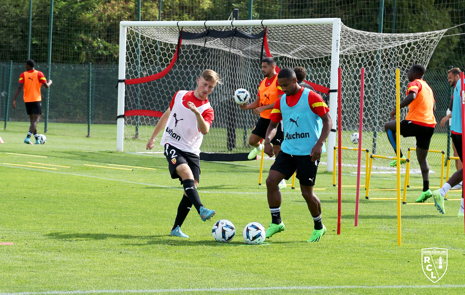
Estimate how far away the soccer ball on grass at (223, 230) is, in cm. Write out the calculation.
Endpoints: (211, 230), (235, 230)
Real span ≈ 23.6 cm
Span in the image = 235 - 211 = 24 px
Focal length ≈ 1130 px
Depth = focal length · real span / span in the image = 1130 · 23.6 / 24 = 1111.2 cm
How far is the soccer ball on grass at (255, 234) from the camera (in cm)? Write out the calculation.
Endpoints: (242, 233), (265, 233)
Real span ≈ 23.0 cm
Span in the image = 265 - 242 = 23 px
Depth = focal length · real span / span in the image = 1130 · 23.0 / 23 = 1130.0 cm
